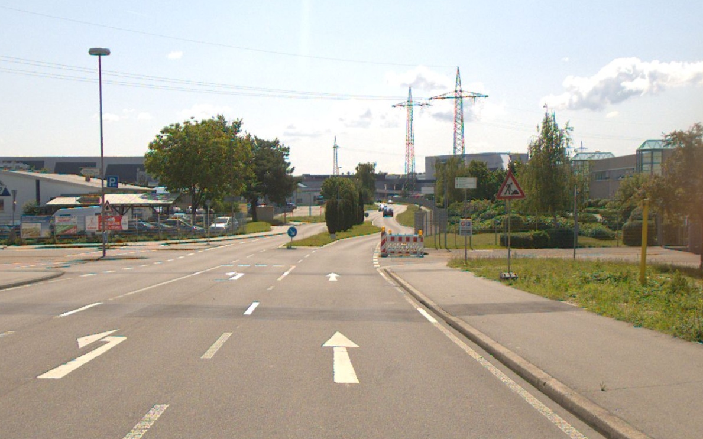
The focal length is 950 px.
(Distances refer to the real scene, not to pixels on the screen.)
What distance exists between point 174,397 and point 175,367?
78.9 inches

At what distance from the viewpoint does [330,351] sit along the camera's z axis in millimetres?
12364

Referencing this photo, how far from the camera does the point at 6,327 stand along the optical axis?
15039mm

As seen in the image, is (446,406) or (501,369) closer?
(446,406)

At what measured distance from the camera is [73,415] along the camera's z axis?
26.0ft

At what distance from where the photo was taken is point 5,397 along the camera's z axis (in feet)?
28.4

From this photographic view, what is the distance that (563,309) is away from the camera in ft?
55.7

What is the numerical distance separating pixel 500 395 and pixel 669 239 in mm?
54320

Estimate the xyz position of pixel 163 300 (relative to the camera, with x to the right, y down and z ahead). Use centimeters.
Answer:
(-413, 169, 2084)

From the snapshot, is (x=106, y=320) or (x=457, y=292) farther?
(x=457, y=292)

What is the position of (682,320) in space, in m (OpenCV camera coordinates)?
(4.50, 1.31, 13.11)

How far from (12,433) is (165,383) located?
253cm

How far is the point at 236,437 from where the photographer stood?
713 cm

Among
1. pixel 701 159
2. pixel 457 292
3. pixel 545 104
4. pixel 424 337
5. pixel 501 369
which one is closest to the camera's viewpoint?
pixel 501 369

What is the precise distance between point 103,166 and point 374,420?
43.9 meters

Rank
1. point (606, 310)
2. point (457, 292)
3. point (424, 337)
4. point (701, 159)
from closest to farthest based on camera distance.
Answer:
point (424, 337) < point (606, 310) < point (457, 292) < point (701, 159)

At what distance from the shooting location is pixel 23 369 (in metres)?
10.5

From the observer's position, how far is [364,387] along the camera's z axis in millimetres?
9561

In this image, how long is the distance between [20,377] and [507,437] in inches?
208

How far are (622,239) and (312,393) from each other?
180 feet

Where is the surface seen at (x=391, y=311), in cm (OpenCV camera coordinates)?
(79, 172, 1881)

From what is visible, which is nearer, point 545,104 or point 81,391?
point 81,391

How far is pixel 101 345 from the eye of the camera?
1260 cm
